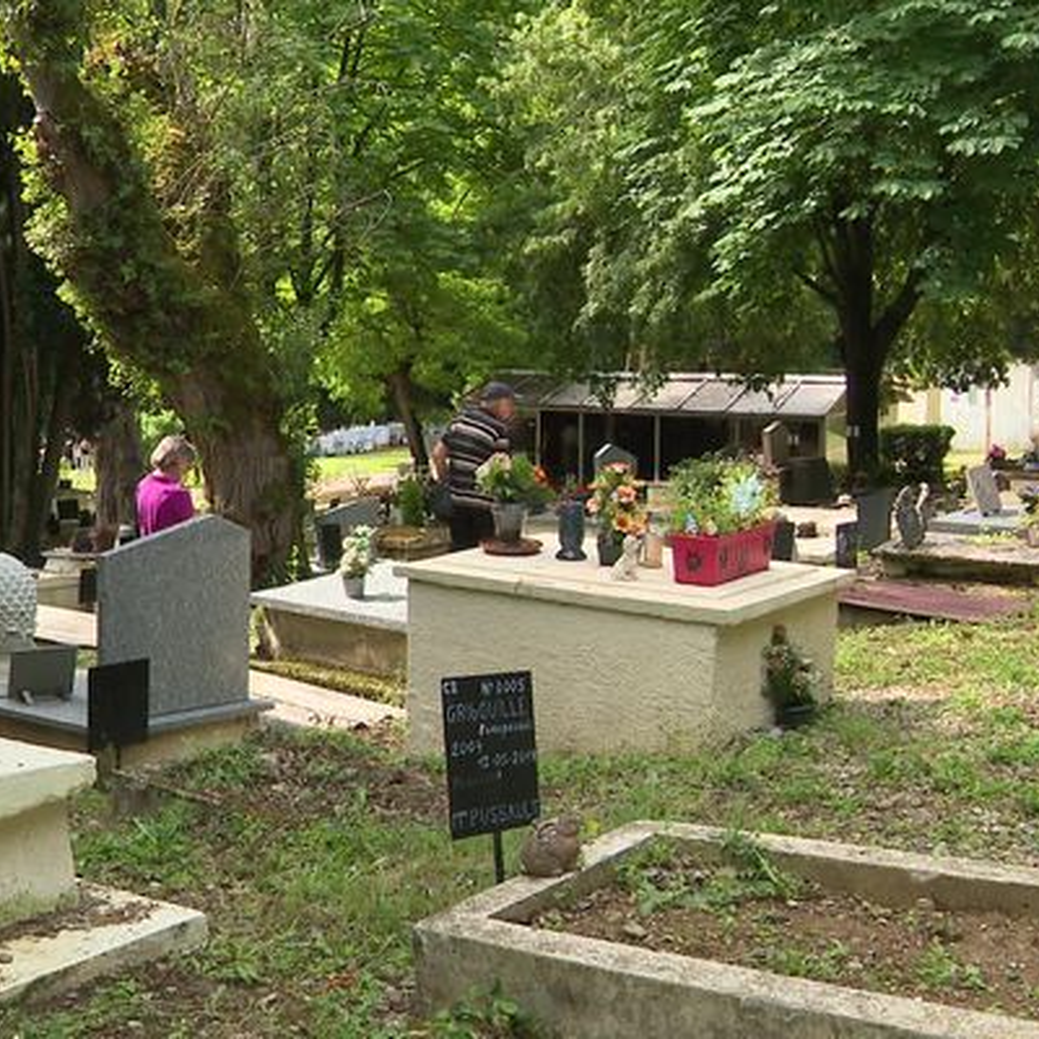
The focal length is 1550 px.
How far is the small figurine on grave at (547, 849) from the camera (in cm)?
521.1
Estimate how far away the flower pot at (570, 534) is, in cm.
968.0
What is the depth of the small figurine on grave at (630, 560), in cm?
911.7
